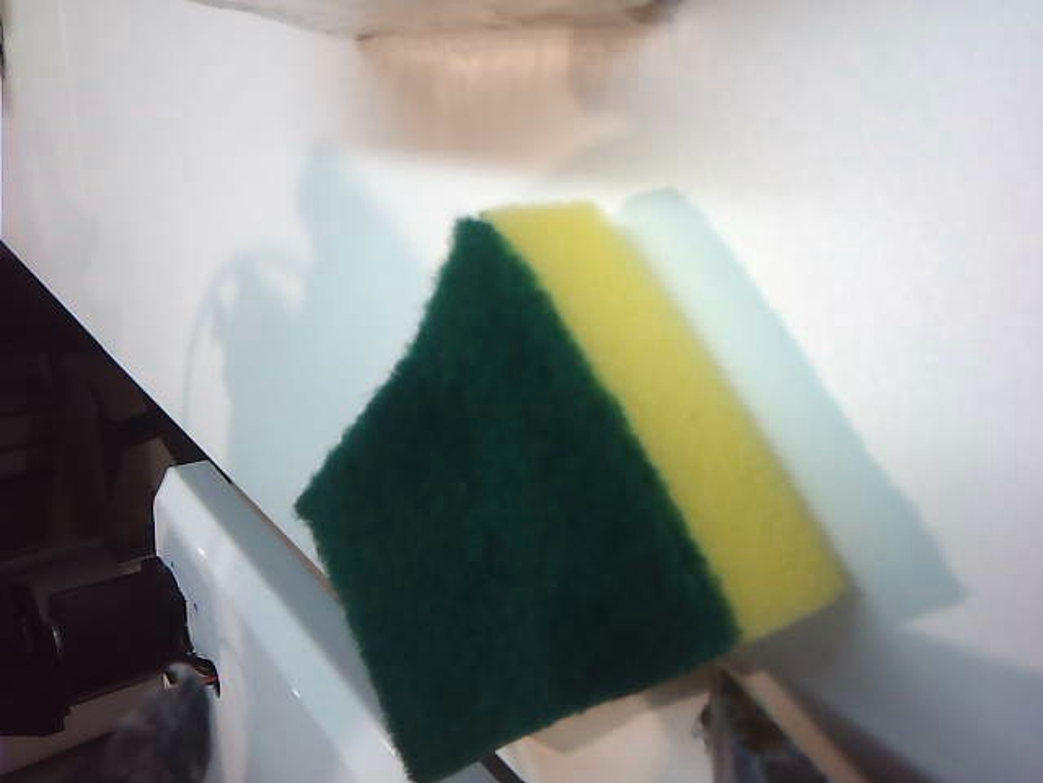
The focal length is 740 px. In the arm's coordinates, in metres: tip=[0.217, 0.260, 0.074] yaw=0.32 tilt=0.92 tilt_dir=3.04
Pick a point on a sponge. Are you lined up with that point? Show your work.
Sponge: at (540, 508)
Where the gripper would land if lowered vertically: (584, 623)
Offset right in the image ≈ -0.010 m
Offset up in the image ≈ 0.015 m
Image right, in the arm's axes = (cos(yaw), sin(yaw)) = (cos(0.32), sin(0.32)) = (0.949, 0.315)
Image up, in the arm's axes = (-sin(yaw), cos(yaw)) = (-0.315, 0.949)
Move = offset right × image right + offset up × image up = -0.010 × (0.949, 0.315) + 0.015 × (-0.315, 0.949) = (-0.014, 0.011) m
Target = tip + move = (0.217, 0.260) + (-0.014, 0.011) = (0.203, 0.271) m
Distance to move = √((-0.014)² + 0.011²) = 0.018 m
Lined up (within 0.02 m)? 0.018 < 0.02, so yes
